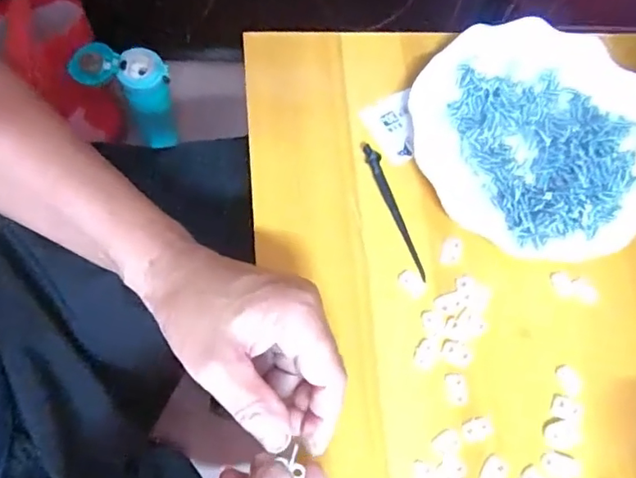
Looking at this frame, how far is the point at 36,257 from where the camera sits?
407 millimetres

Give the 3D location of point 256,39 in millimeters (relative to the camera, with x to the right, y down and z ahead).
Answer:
(-47, -150, 413)

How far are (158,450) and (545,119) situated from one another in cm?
41.8

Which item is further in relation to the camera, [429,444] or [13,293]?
[13,293]

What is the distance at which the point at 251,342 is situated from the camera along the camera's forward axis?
0.919 ft

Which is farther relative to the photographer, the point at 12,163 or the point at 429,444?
the point at 429,444

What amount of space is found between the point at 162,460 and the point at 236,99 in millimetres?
620

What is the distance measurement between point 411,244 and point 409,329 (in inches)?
2.33

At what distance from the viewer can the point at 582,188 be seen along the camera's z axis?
1.268 feet

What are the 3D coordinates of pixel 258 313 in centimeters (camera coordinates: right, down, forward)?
(-3.0, 3.8, 27.6)

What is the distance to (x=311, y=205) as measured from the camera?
15.18 inches

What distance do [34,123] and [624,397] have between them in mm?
410

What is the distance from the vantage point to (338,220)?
1.254 feet

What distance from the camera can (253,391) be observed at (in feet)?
0.89

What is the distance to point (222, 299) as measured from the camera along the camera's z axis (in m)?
0.28

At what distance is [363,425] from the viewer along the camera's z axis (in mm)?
349

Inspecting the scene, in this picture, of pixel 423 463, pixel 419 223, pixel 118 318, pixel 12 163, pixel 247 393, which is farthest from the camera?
pixel 118 318

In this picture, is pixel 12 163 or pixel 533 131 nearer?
pixel 12 163

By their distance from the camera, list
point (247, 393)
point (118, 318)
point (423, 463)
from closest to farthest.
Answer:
point (247, 393) → point (423, 463) → point (118, 318)

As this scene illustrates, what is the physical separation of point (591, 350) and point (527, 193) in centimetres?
11.6

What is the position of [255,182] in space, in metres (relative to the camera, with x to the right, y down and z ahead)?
(-0.045, -0.040, 0.390)

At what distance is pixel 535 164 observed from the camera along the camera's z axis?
399 mm
